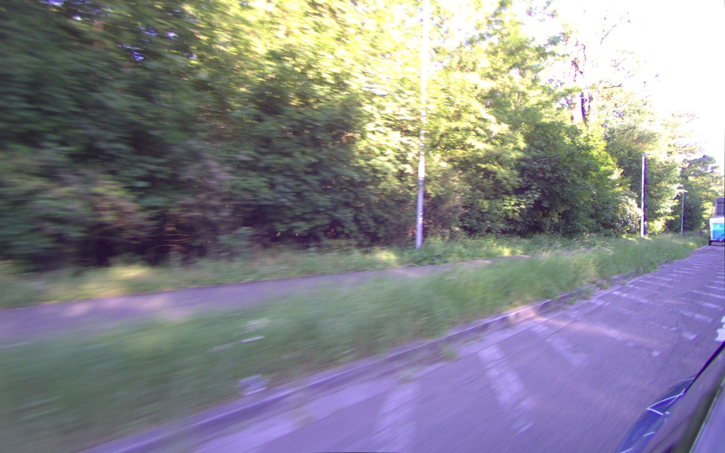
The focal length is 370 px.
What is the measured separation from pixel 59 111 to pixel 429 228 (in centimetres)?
1220

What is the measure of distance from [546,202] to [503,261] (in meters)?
11.2

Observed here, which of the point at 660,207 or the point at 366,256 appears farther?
the point at 660,207

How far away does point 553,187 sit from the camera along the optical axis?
18.2 meters

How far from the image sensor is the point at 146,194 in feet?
25.2

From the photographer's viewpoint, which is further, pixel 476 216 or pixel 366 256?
pixel 476 216

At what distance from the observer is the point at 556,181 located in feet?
59.9

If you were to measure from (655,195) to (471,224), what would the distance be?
41044mm

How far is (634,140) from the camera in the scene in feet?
146

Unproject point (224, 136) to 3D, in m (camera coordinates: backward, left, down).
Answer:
(-9.32, 3.30, -2.06)

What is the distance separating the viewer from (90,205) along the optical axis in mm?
6970

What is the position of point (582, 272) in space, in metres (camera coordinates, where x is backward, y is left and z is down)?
(-9.24, -5.54, 1.19)

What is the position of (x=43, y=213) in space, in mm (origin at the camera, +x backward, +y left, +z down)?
(-6243, 5228, -142)

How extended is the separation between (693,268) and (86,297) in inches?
707

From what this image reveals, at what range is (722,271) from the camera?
41.1 feet

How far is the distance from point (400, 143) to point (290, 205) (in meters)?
3.94

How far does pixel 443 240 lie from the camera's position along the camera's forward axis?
15.3 metres

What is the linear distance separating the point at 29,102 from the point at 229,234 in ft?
13.1

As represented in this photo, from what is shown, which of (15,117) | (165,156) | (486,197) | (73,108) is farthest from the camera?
(486,197)

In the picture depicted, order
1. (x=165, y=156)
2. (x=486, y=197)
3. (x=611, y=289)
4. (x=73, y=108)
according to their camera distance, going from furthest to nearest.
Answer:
(x=486, y=197) → (x=611, y=289) → (x=165, y=156) → (x=73, y=108)

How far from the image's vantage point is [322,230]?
12.8 metres

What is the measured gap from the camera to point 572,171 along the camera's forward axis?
56.5 feet

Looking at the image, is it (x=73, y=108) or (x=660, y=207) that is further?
(x=660, y=207)
